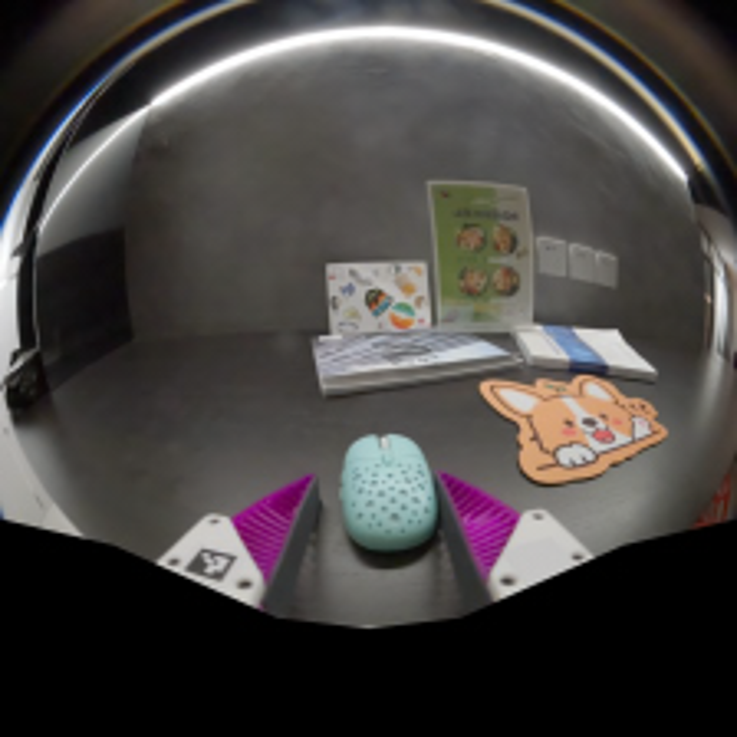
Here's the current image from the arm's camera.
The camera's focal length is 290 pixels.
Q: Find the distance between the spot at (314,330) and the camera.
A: 64.9 centimetres
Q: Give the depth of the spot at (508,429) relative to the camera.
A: 26.2 centimetres
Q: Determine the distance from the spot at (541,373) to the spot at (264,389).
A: 40.1 centimetres
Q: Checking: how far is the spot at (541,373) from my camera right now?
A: 38.3 centimetres
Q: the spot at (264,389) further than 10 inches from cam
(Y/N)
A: Y
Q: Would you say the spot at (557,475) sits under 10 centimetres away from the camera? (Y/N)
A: N
